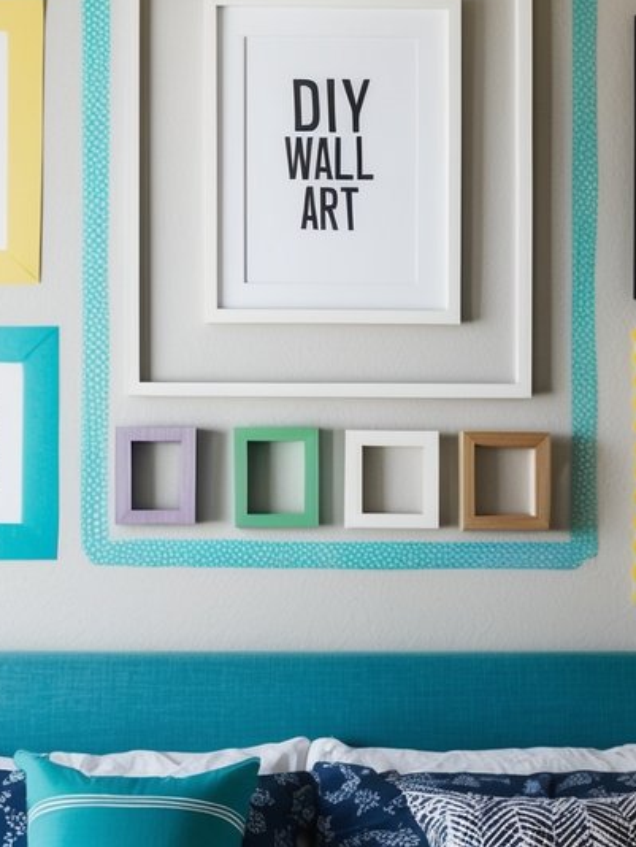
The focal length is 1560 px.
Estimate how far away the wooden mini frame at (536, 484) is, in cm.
258.8
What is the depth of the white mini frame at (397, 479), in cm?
260.9
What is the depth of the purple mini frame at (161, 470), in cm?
260.5
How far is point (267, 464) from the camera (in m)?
2.604
